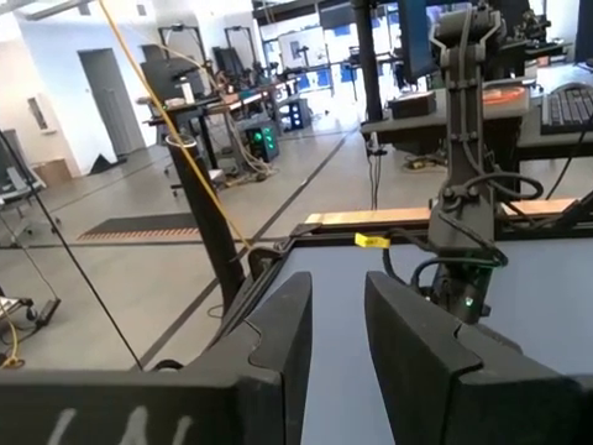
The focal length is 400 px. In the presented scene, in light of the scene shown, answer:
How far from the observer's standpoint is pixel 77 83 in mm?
5680

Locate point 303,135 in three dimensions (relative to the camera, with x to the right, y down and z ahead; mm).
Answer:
(98, -1199, 5537)

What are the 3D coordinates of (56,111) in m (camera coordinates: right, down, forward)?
(-3.303, -1.521, 5.536)

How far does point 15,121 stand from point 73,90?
87.4 cm

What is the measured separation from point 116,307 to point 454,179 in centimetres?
245.6

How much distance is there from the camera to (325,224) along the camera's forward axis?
0.913 m

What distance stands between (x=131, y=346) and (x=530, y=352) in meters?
2.032

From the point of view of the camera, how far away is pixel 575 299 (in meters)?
0.531

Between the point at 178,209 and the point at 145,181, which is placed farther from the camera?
the point at 145,181

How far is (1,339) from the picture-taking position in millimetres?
2358

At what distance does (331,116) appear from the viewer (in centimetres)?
541.7

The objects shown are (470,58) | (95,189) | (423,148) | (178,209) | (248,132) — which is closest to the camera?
(470,58)

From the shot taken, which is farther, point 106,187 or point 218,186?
point 106,187

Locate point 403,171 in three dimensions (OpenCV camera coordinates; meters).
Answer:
(0.950, -0.454, 3.538)

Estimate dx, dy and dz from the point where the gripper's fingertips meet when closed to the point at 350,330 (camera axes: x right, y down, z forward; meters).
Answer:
(0.066, 0.135, 0.464)

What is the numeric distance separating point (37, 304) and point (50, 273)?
0.489 metres

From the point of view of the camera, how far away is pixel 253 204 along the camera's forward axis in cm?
359.1

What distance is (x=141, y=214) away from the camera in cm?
401.0

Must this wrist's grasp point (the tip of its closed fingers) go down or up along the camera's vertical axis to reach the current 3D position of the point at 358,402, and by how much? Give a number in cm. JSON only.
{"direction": "down", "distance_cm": 18.6}

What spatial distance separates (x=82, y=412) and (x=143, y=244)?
11.523ft

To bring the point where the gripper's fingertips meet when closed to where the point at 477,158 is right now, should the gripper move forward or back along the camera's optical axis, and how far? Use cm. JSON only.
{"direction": "forward", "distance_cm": 34.4}

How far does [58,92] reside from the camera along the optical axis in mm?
5536

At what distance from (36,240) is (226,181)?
1.954 meters

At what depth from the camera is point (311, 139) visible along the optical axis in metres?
5.298

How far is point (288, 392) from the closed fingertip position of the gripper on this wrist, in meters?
0.050

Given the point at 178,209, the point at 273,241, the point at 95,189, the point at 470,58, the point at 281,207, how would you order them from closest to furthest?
the point at 470,58 → the point at 273,241 → the point at 281,207 → the point at 178,209 → the point at 95,189

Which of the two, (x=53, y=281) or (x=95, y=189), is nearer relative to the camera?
(x=53, y=281)
